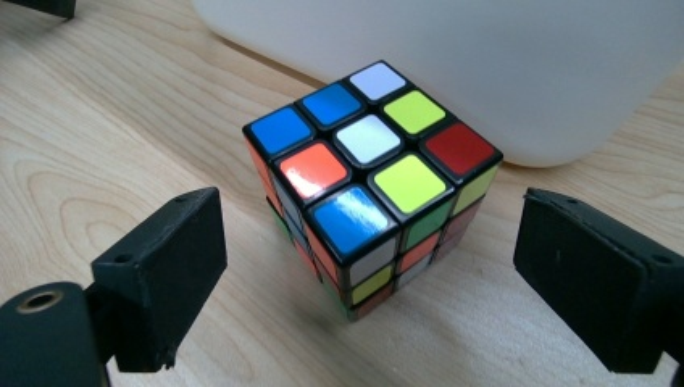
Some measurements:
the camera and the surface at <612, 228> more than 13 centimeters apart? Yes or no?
No.
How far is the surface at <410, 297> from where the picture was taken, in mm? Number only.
134
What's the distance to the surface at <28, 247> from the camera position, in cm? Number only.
15.4
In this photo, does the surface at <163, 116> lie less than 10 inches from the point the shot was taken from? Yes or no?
Yes.
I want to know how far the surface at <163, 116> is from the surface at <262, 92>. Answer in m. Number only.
0.056
